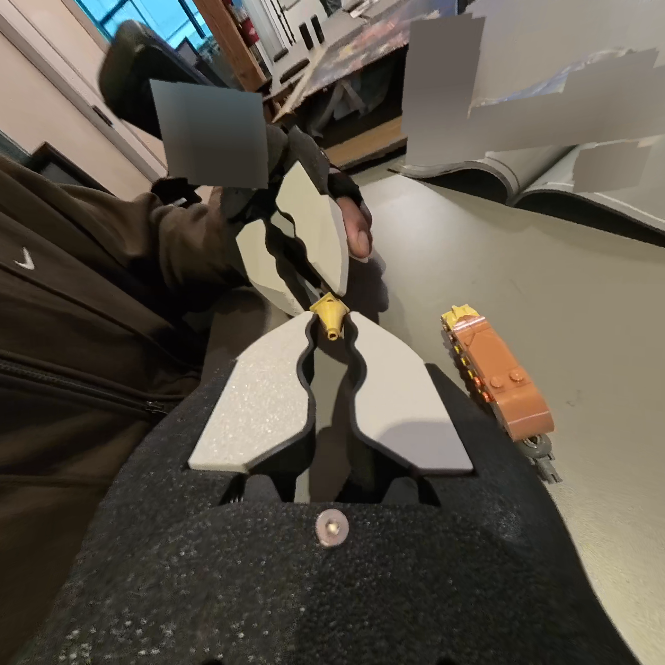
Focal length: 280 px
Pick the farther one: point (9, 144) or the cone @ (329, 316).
Point (9, 144).

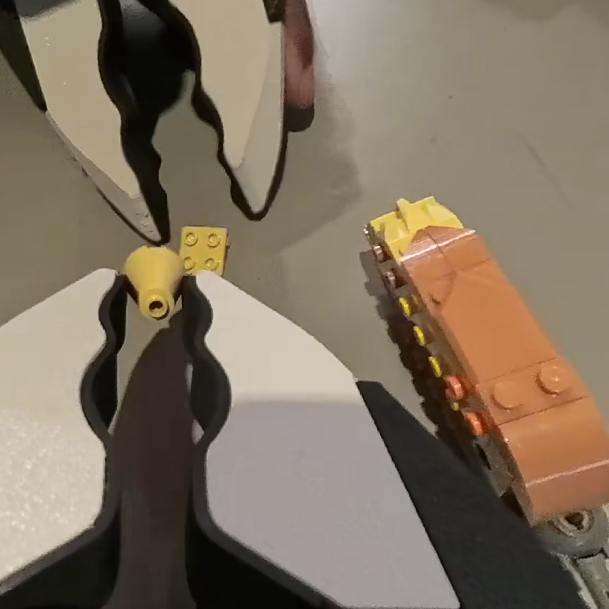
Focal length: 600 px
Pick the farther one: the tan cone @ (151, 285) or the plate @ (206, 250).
The plate.

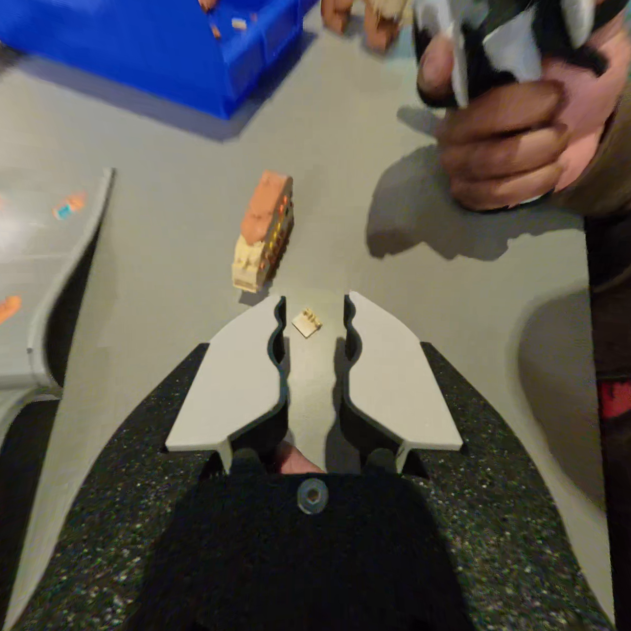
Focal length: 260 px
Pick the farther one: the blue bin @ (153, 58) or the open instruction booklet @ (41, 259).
The blue bin.

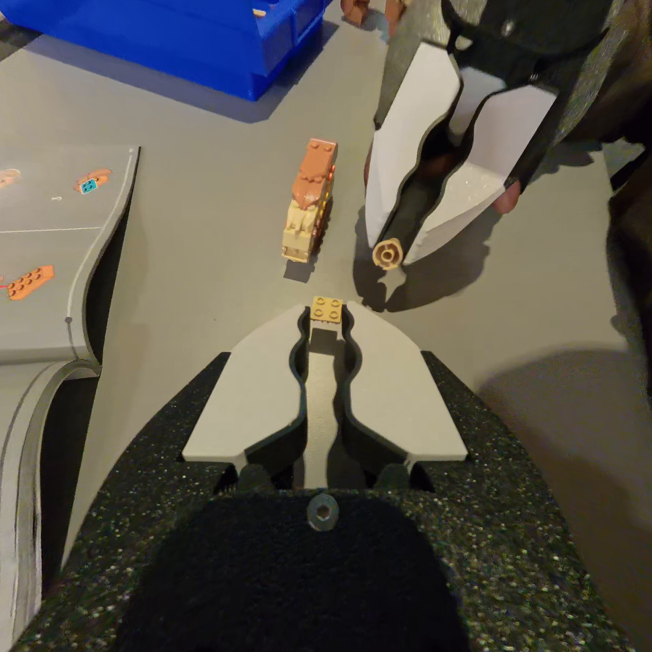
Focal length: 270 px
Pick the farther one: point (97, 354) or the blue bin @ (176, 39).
The blue bin @ (176, 39).

